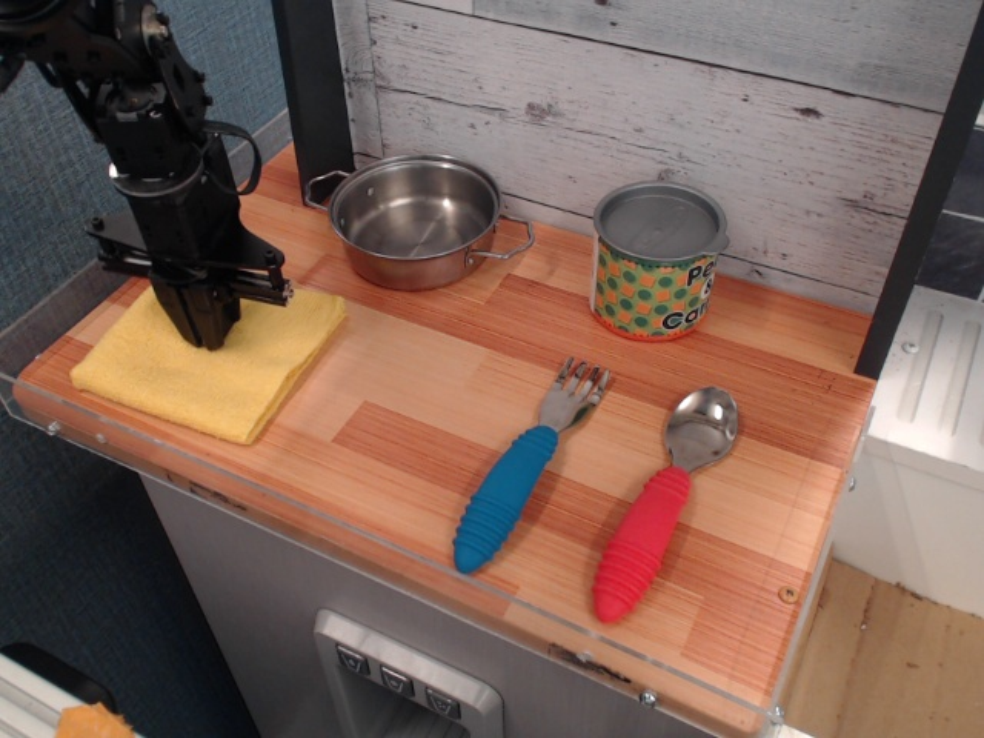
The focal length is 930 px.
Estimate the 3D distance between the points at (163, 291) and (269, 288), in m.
0.056
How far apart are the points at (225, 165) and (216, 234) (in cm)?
3.4
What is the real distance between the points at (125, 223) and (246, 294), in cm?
6.8
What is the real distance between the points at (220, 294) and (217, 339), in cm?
3.5
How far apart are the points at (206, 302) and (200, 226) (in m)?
0.041
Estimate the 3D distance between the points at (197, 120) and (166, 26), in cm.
4.7
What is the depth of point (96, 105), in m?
0.403
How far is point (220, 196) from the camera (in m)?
0.454
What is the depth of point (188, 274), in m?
0.468
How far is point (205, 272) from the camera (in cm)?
46.0
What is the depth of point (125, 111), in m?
0.389
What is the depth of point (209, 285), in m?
0.456
